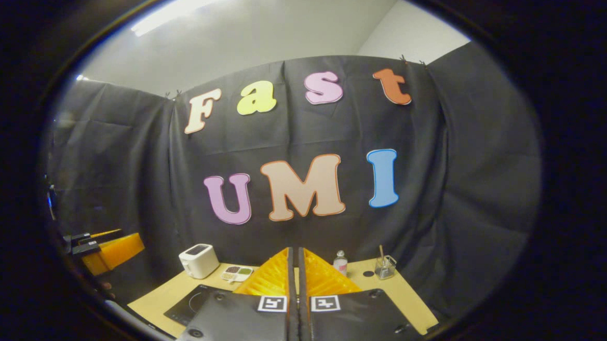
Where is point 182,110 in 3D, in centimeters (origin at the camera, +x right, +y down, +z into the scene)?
(-88.4, -53.1, 93.0)

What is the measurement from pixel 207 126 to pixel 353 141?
821 mm

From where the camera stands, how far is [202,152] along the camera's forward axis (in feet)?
2.745

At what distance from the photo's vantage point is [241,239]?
0.791 m

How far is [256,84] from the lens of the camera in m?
0.848

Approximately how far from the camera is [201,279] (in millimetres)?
545

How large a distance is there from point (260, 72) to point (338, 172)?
0.838 m

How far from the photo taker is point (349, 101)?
0.778 meters

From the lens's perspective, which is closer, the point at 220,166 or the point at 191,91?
the point at 220,166

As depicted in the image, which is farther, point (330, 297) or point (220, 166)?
point (220, 166)

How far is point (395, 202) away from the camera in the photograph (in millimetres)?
727

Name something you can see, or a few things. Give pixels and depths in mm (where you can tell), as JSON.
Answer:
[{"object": "small bottle", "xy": [340, 261], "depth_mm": 595}, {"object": "glass jar", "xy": [385, 267]}]

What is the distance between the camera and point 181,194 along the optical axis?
2.705 ft

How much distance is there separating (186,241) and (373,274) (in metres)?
1.103

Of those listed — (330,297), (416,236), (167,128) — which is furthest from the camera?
(167,128)

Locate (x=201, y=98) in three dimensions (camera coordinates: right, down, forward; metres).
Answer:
(-0.702, -0.595, 0.920)

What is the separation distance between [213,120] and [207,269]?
3.169ft

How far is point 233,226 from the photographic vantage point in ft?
2.601
